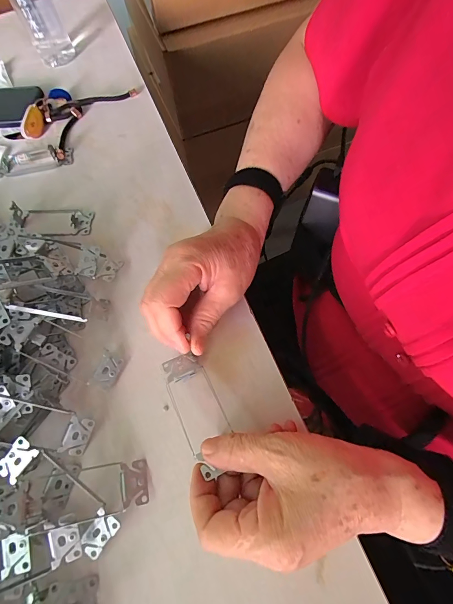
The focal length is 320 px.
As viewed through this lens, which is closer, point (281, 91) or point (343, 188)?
point (343, 188)

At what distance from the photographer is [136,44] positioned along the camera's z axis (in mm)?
908

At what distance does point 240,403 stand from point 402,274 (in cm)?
16.8

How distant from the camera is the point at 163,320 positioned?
0.843 feet

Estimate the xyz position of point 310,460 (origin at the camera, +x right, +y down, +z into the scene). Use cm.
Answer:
(5.3, 10.1, 20.7)

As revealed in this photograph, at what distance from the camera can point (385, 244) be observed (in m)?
0.225

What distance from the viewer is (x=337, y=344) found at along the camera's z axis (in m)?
0.368

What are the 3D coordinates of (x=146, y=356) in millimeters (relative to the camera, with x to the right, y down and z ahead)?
(-78, 53, 313)

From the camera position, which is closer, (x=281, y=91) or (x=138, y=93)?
(x=281, y=91)

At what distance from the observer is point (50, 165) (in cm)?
42.5

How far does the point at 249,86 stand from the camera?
30.78 inches

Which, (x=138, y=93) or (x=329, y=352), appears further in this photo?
(x=138, y=93)

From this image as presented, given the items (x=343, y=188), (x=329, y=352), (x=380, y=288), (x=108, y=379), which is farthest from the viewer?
(x=329, y=352)

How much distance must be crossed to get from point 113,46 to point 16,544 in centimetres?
67.5

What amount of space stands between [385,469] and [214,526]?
0.115 m

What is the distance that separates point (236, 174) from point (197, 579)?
0.352 metres

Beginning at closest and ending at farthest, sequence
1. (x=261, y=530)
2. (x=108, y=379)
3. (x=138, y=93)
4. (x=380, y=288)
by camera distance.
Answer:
1. (x=261, y=530)
2. (x=380, y=288)
3. (x=108, y=379)
4. (x=138, y=93)

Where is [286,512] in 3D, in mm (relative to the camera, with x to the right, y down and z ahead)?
(36, 126, 196)

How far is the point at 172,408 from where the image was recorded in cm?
29.4

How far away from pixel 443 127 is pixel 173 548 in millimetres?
338

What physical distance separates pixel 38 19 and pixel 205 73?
344 mm

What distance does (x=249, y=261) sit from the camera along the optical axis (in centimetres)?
29.1

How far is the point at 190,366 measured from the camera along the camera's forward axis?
298 mm
